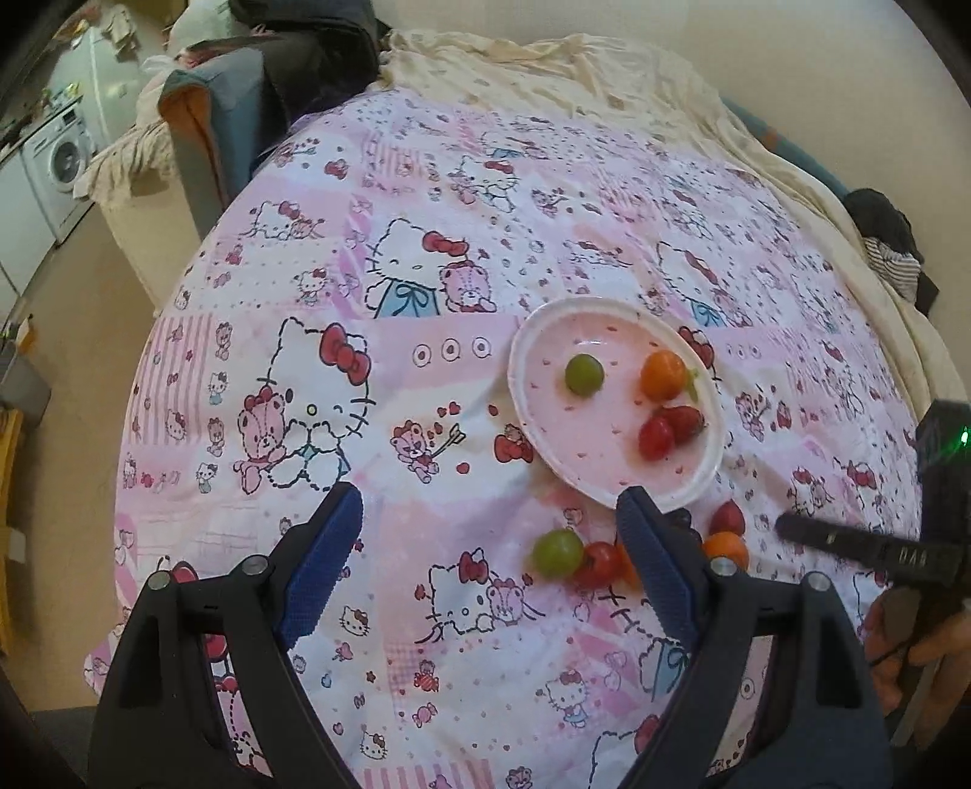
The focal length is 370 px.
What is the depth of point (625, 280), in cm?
36.5
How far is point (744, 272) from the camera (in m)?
0.433
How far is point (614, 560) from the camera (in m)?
0.208
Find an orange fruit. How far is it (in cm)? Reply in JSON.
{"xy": [662, 374], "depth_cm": 28.8}
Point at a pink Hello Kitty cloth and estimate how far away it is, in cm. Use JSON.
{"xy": [335, 332], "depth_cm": 25.6}
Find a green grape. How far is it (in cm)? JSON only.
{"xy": [584, 374], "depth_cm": 28.1}
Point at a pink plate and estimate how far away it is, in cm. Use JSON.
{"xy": [584, 439], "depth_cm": 27.6}
